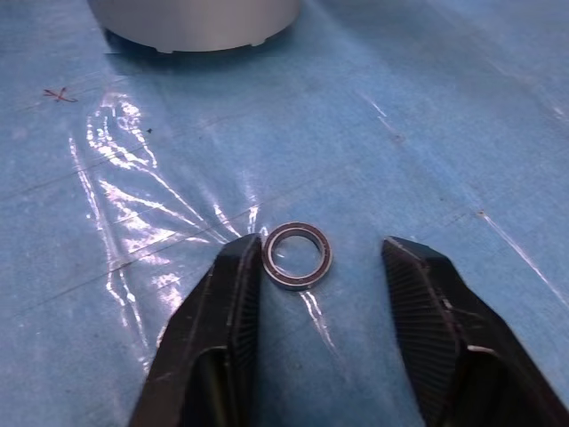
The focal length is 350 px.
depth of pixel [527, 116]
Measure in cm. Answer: The camera is 14.5 centimetres from pixel [527, 116].
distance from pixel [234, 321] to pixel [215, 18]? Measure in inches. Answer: About 4.4 inches.
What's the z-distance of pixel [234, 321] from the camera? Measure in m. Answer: Its depth is about 0.064 metres.
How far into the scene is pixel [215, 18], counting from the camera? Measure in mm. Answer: Its depth is about 125 millimetres.
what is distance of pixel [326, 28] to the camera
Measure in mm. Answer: Maybe 164 millimetres.
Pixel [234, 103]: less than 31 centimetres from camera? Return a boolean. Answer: True
